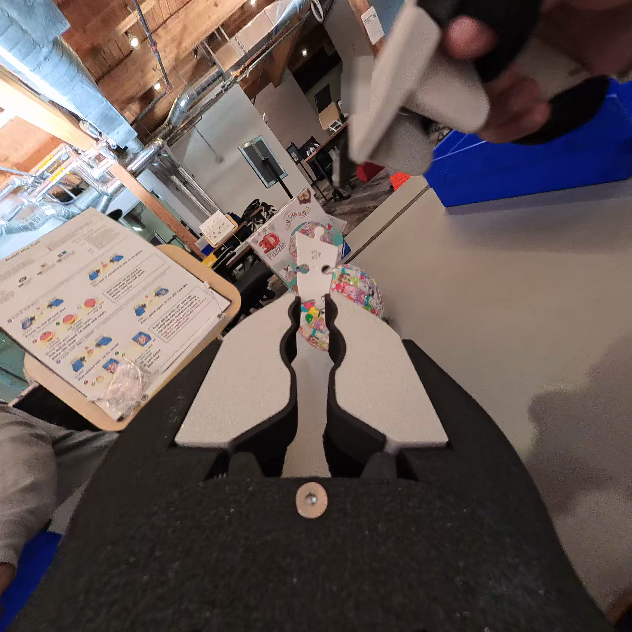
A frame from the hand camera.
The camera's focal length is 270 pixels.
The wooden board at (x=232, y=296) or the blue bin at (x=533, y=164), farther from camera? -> The wooden board.
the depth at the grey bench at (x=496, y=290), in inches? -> About 12.3in.
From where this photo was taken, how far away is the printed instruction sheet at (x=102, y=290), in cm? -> About 52.5cm.
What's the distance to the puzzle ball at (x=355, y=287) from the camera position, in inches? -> About 12.9in.
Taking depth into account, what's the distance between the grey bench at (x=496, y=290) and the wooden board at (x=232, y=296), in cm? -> About 47.3cm.
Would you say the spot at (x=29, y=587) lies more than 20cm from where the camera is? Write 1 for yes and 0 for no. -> 1
